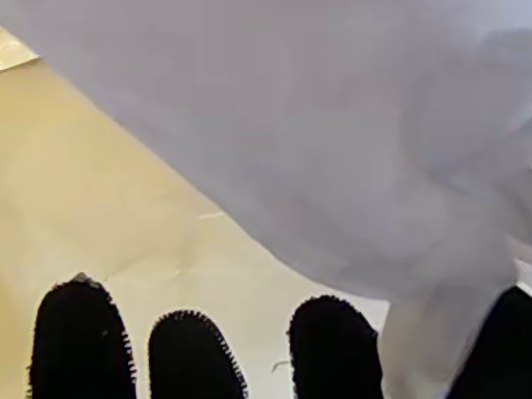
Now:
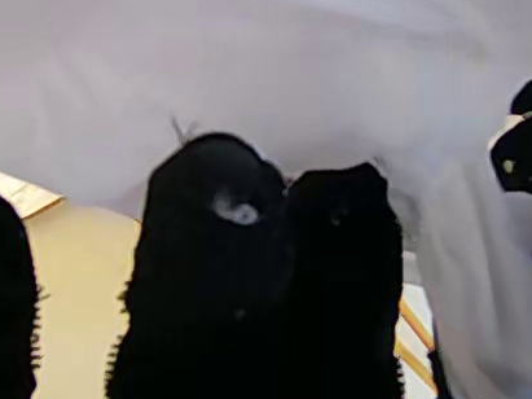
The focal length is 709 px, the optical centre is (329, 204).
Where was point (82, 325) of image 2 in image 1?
[119, 167]
